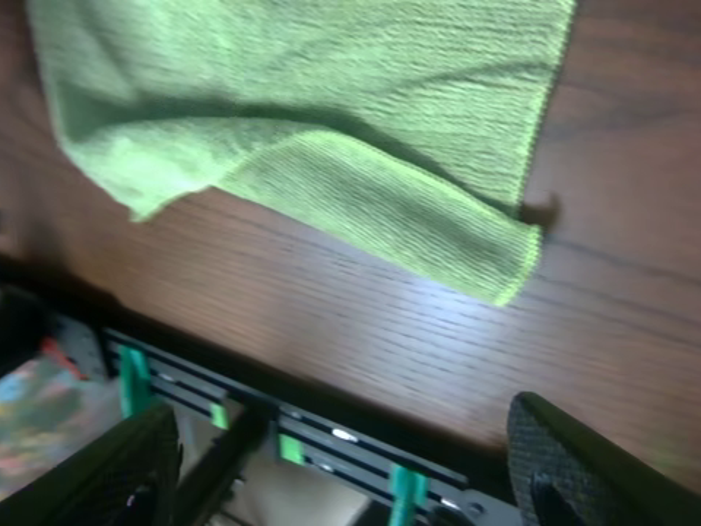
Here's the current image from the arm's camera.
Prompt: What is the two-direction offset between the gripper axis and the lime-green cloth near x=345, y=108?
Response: 0.5 cm to the right, 4.3 cm up

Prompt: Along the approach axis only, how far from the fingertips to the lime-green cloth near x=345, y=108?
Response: 16.3 cm

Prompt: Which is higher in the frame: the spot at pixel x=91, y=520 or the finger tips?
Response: the finger tips

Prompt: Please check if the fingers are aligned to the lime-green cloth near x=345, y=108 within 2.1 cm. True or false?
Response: false

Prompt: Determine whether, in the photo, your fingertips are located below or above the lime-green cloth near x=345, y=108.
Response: below

